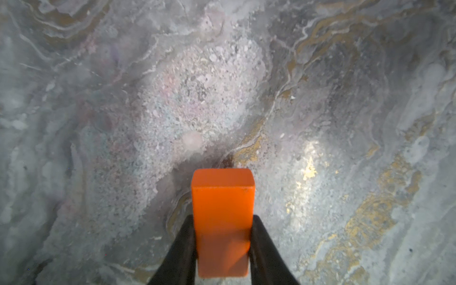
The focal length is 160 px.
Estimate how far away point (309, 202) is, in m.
0.100
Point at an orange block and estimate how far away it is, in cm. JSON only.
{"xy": [222, 188], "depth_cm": 7.1}
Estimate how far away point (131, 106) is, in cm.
9.3
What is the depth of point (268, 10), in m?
0.085
